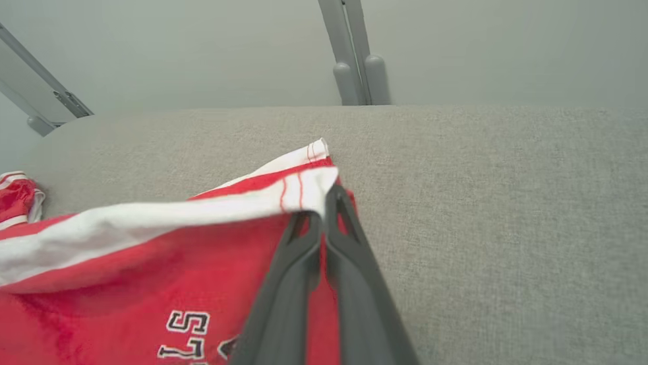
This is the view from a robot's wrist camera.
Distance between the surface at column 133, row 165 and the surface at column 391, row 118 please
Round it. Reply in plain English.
I'd say 33 cm.
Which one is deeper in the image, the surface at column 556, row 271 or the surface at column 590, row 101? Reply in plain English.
The surface at column 590, row 101 is more distant.
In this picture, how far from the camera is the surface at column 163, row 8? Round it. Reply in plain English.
Maybe 66 cm.
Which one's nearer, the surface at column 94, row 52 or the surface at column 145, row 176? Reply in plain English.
The surface at column 145, row 176.
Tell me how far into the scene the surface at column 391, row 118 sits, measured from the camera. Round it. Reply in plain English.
Its depth is about 36 cm.
